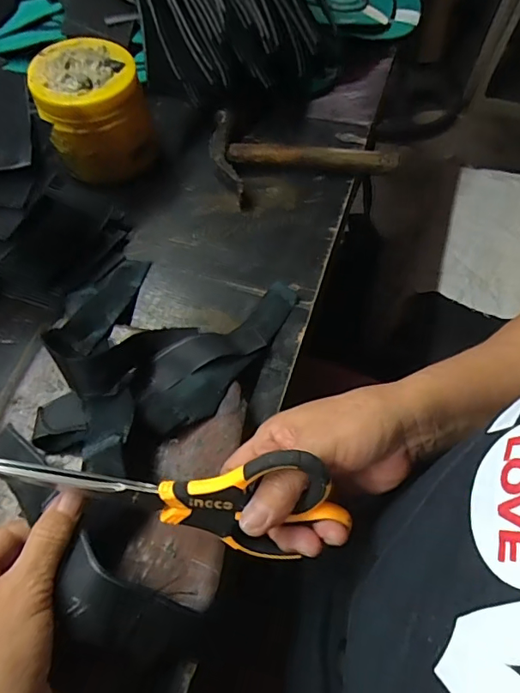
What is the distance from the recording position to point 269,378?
1.267 ft

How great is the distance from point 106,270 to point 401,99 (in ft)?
4.979

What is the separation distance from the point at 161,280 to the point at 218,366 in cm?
11.6

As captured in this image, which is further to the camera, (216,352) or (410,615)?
(216,352)

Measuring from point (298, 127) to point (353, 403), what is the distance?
368 millimetres

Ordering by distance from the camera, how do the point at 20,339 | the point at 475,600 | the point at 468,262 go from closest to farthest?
the point at 475,600 < the point at 20,339 < the point at 468,262

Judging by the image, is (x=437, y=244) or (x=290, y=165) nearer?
(x=290, y=165)

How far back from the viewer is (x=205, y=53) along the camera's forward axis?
0.474 m

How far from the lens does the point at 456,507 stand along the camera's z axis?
239 millimetres

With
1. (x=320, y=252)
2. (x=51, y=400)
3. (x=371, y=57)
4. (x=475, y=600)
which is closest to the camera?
(x=475, y=600)

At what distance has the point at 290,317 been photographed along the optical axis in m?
0.411

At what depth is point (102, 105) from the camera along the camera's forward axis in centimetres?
41.8

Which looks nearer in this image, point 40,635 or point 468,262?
point 40,635

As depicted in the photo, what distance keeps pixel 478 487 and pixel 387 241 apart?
0.789 metres

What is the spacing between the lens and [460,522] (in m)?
0.233

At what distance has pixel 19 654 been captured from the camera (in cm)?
21.4

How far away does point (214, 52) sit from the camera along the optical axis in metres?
0.474

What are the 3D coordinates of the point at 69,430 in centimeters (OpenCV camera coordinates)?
(-12.5, 5.5, 32.1)

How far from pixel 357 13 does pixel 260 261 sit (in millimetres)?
378

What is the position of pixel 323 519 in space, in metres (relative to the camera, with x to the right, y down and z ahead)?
(0.036, 0.098, 0.277)

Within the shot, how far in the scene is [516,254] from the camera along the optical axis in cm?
71.0

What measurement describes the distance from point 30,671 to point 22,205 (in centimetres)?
29.8

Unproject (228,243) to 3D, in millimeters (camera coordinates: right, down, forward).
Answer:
(-29, -96, 459)
